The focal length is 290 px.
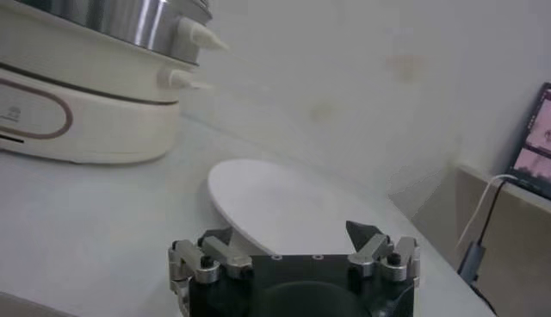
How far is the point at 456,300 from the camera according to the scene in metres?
0.367

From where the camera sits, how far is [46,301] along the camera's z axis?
0.173 metres

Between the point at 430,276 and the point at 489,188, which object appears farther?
the point at 489,188

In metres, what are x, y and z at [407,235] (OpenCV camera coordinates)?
(0.241, 0.138, 0.532)

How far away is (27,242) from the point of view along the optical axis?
0.207 meters

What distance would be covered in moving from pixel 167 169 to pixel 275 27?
453mm

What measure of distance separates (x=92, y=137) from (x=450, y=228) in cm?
86.8

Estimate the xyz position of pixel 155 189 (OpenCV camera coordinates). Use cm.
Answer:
(-14.9, 3.3, 34.4)

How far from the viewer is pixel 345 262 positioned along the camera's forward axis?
0.160 m

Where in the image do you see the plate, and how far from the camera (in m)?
(284,202), 0.440 m

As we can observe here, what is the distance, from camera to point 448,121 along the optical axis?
727mm

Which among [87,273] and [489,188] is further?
[489,188]

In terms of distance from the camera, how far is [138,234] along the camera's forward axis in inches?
10.13

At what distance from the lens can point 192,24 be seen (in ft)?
1.094

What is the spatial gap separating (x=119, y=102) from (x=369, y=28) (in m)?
0.588

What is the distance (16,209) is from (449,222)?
2.962ft

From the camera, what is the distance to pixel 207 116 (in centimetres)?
72.5

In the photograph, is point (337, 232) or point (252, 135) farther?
point (252, 135)
